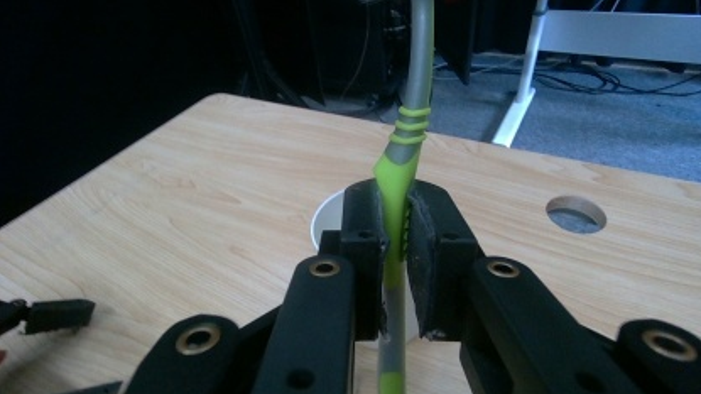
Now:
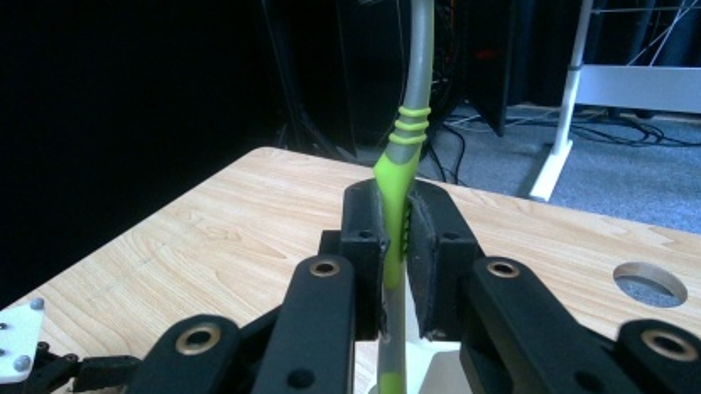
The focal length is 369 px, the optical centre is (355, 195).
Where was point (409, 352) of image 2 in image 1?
hidden
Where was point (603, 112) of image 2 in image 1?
[566, 60]
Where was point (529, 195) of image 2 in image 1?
[491, 143]
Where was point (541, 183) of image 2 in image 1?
[503, 131]
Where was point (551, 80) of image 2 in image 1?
[518, 26]
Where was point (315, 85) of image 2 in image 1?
[275, 30]
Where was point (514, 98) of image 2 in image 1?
[481, 45]
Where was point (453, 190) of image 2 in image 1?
hidden
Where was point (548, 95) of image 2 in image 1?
[514, 42]
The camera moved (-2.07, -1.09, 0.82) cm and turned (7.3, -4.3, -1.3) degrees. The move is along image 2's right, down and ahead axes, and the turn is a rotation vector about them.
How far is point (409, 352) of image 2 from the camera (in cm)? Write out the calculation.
Same point in image 1: hidden, so can't triangulate
Depth by eye ≈ 18.0 cm
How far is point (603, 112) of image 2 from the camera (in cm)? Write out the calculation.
Same point in image 1: (566, 60)
Lens distortion: small
With the camera's turn undone = (566, 60) rotated by (-7.3, 4.3, 1.3) degrees = (598, 111)
Shift in x = 598 - 603 = -5 px, too small to triangulate
Depth by eye ≈ 191.4 cm
